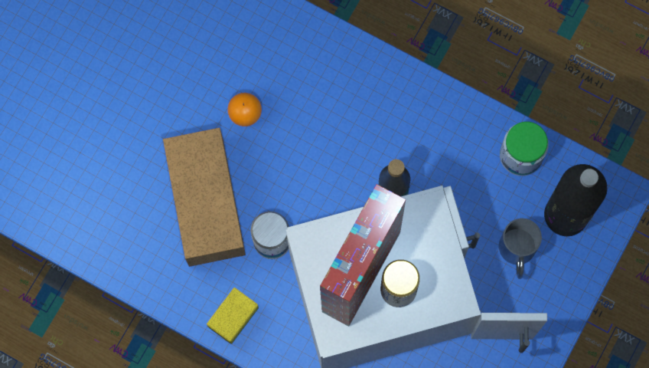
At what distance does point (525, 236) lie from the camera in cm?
319.0

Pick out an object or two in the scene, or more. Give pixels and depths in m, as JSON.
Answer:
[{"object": "box", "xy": [203, 197], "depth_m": 3.134}, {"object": "bottle", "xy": [575, 199], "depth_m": 2.951}]

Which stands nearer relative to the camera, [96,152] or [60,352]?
[96,152]

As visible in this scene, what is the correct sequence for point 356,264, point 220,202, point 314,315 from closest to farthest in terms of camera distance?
point 356,264 → point 314,315 → point 220,202

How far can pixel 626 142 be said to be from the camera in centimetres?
391.1

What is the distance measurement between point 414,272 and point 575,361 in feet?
3.606

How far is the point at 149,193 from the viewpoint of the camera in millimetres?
3223

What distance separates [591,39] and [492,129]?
2.723 ft

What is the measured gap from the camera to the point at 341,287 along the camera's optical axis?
265.3 cm

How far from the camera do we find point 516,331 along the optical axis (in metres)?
3.043

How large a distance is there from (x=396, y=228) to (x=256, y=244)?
15.34 inches

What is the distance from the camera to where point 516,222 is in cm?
313.2

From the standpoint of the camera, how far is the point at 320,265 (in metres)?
2.940

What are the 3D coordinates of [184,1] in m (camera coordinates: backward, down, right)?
(-3.316, -0.371, -0.287)

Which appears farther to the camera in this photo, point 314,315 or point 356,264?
point 314,315

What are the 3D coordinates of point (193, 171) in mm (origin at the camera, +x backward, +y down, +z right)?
(-3146, -24, -254)

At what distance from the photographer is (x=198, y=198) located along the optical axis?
10.279 feet

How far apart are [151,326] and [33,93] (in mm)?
772
